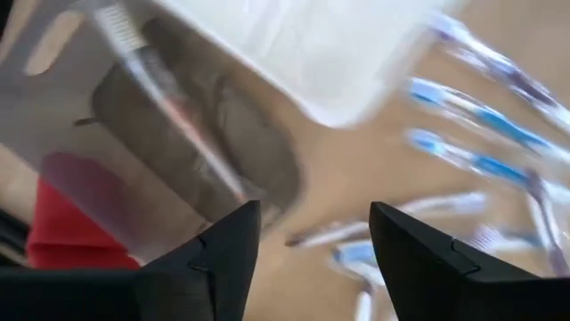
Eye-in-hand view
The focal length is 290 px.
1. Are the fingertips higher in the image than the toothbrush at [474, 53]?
No.
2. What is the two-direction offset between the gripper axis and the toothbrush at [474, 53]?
The gripper should go 14 centimetres to the right and 6 centimetres up.
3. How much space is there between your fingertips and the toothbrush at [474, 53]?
The toothbrush at [474, 53] is 21 centimetres away.
